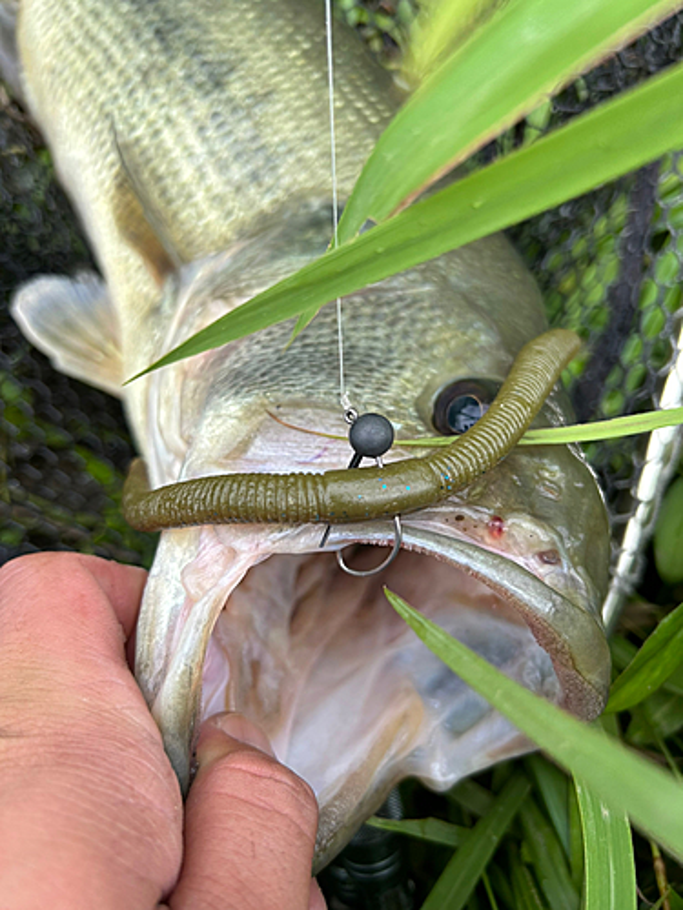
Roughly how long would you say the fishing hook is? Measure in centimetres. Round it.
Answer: about 3cm
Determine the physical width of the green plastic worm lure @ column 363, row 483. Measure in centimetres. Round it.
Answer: about 1cm
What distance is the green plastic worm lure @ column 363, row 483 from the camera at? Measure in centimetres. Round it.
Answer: about 23cm
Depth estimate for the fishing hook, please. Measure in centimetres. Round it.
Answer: about 24cm
